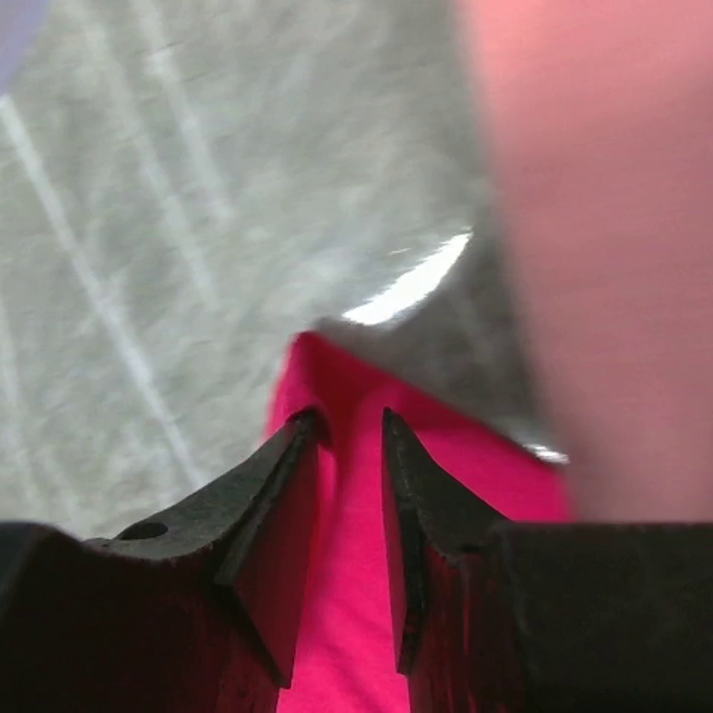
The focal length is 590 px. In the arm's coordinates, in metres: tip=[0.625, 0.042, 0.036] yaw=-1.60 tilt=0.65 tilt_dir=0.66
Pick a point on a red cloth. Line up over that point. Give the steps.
Red cloth: pixel (345, 669)
Going straight down, the gripper lands at: (363, 410)
Offset right in the image ≈ -0.007 m
Offset up in the image ≈ -0.098 m
Image right, in the arm's axes = (cos(yaw), sin(yaw)) = (cos(-1.60), sin(-1.60)) = (-0.029, -1.000)
Image up, in the arm's axes = (-sin(yaw), cos(yaw)) = (1.000, -0.029)
Move = offset right × image right + offset up × image up = -0.007 × (-0.029, -1.000) + (-0.098) × (1.000, -0.029) = (-0.098, 0.010) m
New position = tip + move = (0.625, 0.042) + (-0.098, 0.010) = (0.527, 0.052) m
Length of the move = √((-0.098)² + 0.010²) = 0.099 m
Lined up to begin with (within 0.02 m)? 0.099 ≥ 0.02, so no
